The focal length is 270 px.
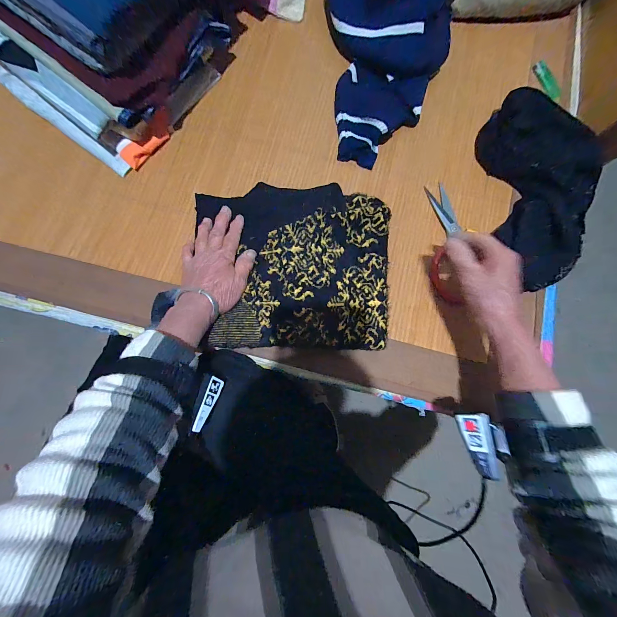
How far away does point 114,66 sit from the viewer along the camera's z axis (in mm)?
347

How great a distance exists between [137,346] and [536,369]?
0.41 meters

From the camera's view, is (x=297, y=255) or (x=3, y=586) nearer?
(x=3, y=586)

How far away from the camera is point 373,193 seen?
0.45 meters

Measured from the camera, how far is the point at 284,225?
1.282 feet

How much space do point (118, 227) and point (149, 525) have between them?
416 mm

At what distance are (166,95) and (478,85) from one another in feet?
1.75

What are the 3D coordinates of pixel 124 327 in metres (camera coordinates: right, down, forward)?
(-0.273, 0.028, 0.402)

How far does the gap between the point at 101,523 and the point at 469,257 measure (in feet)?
1.36

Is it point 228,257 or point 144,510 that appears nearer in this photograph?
point 144,510

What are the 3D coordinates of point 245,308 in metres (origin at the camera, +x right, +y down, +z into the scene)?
(-0.085, 0.000, 0.366)

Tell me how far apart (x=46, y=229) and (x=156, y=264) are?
191 mm

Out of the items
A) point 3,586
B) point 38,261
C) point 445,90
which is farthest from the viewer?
point 445,90

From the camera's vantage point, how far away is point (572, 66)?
1.608 ft

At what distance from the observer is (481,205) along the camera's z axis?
450mm

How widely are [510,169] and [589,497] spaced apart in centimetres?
45.7

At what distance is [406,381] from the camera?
0.39 metres

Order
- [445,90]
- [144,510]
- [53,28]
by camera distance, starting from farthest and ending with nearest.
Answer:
1. [445,90]
2. [53,28]
3. [144,510]

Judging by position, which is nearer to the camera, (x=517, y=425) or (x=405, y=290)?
(x=517, y=425)

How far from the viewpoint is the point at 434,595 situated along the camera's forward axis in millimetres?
186

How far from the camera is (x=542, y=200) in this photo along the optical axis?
419mm

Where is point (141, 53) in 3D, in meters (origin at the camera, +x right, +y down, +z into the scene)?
(-0.227, -0.346, 0.368)

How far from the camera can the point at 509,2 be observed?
0.48 metres
